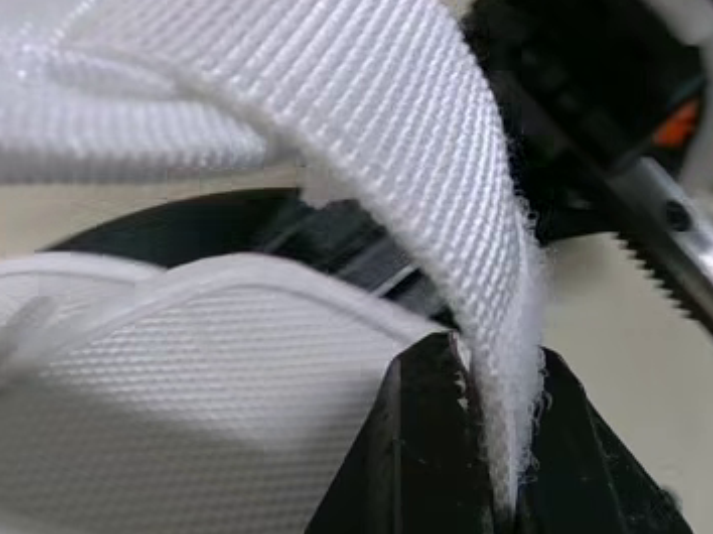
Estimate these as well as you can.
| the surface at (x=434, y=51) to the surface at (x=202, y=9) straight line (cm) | 2.2 |
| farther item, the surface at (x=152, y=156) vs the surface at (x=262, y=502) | surface at (x=262, y=502) |
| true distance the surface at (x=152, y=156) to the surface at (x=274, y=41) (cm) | 1.5 |
